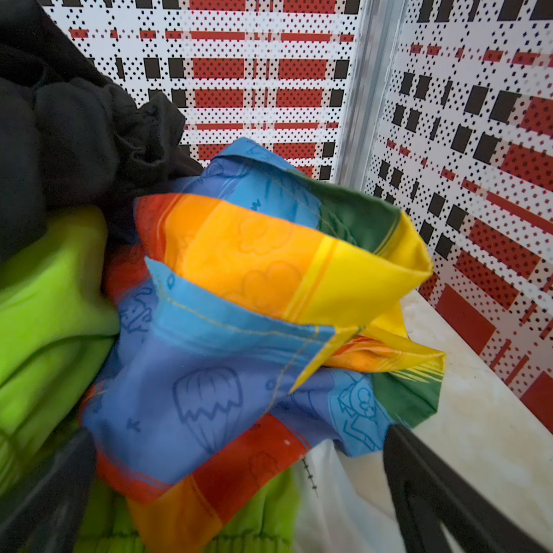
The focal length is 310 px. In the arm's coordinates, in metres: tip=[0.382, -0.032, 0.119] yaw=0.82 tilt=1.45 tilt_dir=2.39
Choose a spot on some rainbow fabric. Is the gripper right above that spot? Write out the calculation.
Rainbow fabric: pixel (226, 311)
Where the gripper would land: (237, 519)
Offset right in the picture ≈ -0.004 m
Offset up in the picture ≈ 0.013 m
Picture right, in the arm's axes = (cos(yaw), sin(yaw)) = (cos(0.82), sin(0.82)) = (0.682, 0.731)
Picture up, in the arm's axes = (-sin(yaw), cos(yaw)) = (-0.731, 0.682)
Move = offset right × picture right + offset up × picture up = -0.004 × (0.682, 0.731) + 0.013 × (-0.731, 0.682) = (-0.012, 0.006) m
Goal = tip + move = (0.382, -0.032) + (-0.012, 0.006) = (0.370, -0.026) m
Distance to move = √((-0.012)² + 0.006²) = 0.013 m
Lined up (within 0.02 m)? 0.013 < 0.02, so yes
